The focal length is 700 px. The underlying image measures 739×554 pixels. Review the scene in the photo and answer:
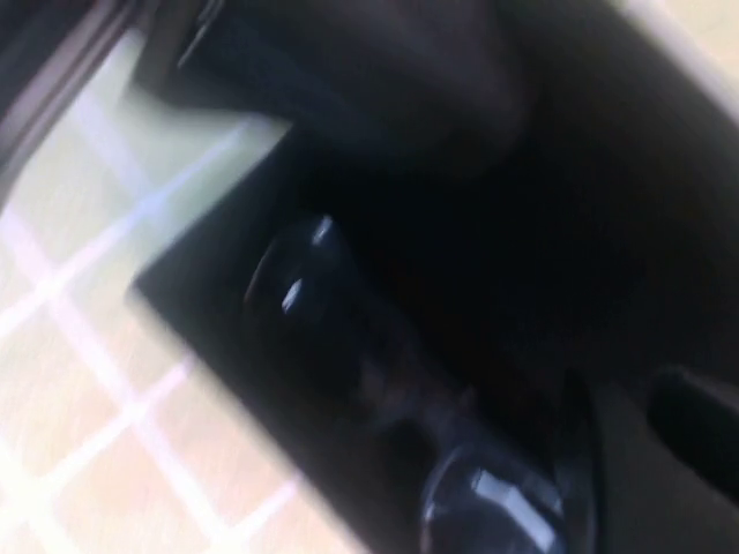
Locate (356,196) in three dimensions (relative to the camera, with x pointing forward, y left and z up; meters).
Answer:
(0.221, 0.003, 0.030)

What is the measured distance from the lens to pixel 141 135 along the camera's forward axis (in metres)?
0.232

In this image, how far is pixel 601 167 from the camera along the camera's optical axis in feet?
0.703

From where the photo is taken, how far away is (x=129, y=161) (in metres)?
0.231

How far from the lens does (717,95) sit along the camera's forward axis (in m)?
0.214

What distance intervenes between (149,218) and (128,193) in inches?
0.45

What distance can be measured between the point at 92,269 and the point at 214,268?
0.040 m

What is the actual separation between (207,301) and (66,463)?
65 mm

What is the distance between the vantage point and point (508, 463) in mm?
192

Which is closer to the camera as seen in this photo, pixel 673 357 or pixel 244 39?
pixel 244 39

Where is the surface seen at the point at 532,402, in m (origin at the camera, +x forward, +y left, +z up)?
(0.205, -0.048, -0.032)

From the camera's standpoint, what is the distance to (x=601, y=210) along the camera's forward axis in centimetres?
21.2

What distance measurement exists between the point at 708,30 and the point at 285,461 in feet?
0.607

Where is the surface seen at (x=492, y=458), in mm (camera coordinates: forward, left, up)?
(193, -34, -46)

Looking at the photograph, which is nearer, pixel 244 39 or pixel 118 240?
pixel 244 39

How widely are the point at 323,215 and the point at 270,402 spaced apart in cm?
6.0

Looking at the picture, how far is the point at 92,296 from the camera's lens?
0.224 metres

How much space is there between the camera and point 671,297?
20.6cm

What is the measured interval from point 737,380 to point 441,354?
0.273ft

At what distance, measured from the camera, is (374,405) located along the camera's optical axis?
203 millimetres

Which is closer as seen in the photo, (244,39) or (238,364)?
(244,39)
